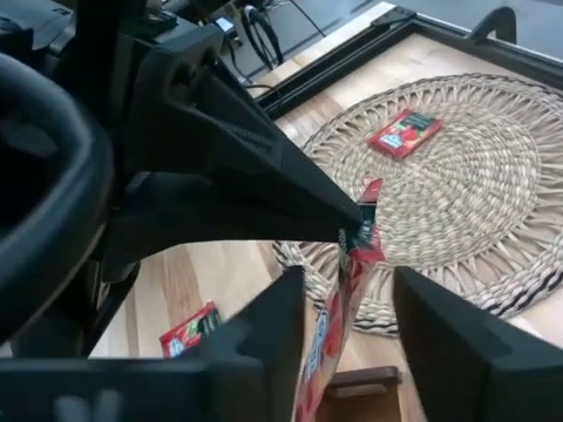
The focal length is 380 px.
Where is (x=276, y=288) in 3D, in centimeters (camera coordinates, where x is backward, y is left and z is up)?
(-8.9, 0.1, -1.8)

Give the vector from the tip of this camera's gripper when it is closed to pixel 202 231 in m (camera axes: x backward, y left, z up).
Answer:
(-0.018, 0.044, 0.013)

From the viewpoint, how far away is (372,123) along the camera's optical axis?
511 millimetres

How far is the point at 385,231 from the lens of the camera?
1.279 feet

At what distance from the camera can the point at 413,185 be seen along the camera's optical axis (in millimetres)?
409

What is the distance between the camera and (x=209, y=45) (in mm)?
115

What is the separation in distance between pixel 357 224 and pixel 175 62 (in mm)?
73

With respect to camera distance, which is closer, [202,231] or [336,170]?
[202,231]

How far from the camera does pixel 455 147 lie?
0.418 meters

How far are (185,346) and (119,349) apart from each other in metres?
0.102

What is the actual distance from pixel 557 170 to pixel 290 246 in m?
0.281

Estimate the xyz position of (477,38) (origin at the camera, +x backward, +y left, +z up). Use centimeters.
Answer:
(-50.4, -27.1, 23.8)

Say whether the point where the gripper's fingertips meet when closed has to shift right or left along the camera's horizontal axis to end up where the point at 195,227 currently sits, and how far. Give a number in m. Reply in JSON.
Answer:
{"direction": "left", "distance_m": 0.046}

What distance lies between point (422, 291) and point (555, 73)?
0.459m

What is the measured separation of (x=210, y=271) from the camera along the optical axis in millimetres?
471

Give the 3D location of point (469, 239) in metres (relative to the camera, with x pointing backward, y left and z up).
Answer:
(-0.340, -0.175, -0.027)

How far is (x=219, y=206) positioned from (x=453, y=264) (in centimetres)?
27.9

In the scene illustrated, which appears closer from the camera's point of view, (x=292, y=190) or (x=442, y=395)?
(x=442, y=395)

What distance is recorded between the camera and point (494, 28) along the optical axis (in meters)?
0.507

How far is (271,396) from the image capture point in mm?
63

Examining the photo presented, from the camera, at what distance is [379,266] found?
367mm

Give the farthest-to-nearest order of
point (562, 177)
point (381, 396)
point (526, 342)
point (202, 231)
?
point (562, 177)
point (381, 396)
point (202, 231)
point (526, 342)

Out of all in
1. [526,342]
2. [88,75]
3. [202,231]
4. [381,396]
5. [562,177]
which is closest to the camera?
[526,342]

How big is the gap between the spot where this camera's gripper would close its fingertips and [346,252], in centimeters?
1.7

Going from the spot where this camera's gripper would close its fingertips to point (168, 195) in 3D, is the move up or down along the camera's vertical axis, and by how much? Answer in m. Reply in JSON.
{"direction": "up", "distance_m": 0.025}

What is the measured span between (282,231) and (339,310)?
1.25 inches

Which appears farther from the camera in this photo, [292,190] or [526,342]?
[292,190]
